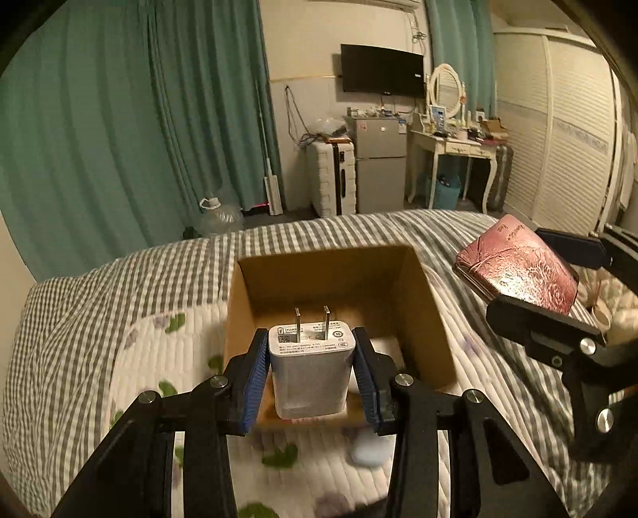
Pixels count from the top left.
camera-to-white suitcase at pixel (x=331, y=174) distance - 1.61 meters.
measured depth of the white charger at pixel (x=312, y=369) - 0.10 meters.
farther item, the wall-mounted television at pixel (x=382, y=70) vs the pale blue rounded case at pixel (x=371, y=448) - The wall-mounted television.
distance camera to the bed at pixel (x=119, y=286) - 0.40 meters.
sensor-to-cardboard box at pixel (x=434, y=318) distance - 0.24 meters.
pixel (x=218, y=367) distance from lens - 0.31 meters.
